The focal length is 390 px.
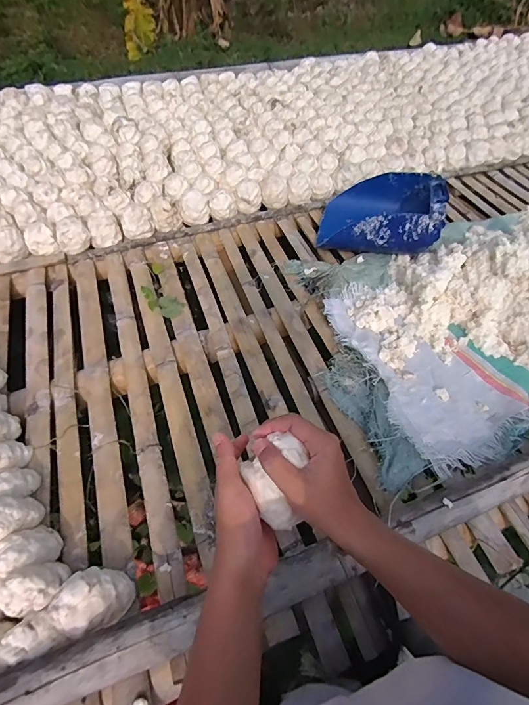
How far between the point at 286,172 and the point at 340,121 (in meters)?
0.375

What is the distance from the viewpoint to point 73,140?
128.1cm

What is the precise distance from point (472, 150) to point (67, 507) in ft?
5.066

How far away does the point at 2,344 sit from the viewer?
2.927ft

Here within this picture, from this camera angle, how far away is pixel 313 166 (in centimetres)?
123.3

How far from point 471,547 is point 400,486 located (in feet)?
0.461

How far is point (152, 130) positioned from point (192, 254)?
1.761 feet

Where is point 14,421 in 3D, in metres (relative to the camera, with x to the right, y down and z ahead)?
(-0.467, 0.128, 0.747)

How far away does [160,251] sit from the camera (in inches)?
43.49

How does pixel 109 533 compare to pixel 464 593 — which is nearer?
pixel 464 593

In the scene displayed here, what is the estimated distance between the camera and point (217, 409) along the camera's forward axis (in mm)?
795

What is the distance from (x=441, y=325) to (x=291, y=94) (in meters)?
1.162

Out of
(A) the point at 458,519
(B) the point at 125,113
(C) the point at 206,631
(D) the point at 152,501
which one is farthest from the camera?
(B) the point at 125,113

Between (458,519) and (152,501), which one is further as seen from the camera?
(152,501)

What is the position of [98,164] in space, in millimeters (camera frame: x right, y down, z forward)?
(-494, -561, 1192)

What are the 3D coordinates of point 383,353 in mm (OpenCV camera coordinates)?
(260, 2, 856)

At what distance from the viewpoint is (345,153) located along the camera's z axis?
1.270m

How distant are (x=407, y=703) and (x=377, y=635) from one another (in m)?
0.249

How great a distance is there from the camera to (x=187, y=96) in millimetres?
1498

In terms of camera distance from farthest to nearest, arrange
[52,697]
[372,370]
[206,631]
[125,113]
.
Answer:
[125,113] → [372,370] → [52,697] → [206,631]

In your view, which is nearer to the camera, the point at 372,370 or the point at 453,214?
the point at 372,370

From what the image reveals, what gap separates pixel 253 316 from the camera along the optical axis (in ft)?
3.173

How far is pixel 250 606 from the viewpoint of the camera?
352 mm
